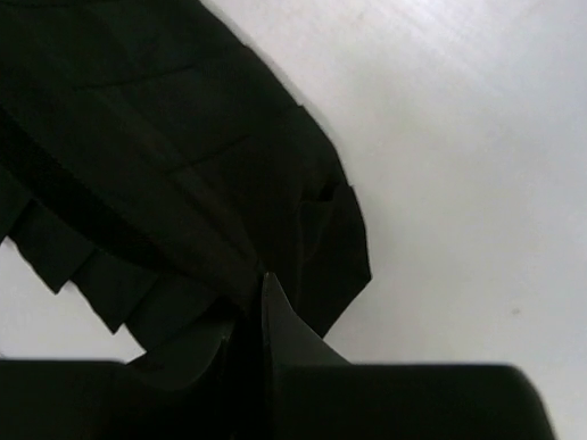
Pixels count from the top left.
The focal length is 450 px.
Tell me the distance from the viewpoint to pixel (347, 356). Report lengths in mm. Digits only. 326
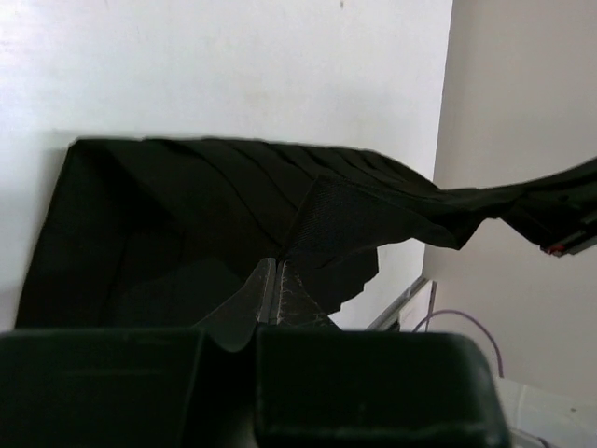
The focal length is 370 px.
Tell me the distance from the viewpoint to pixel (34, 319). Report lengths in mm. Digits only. 209
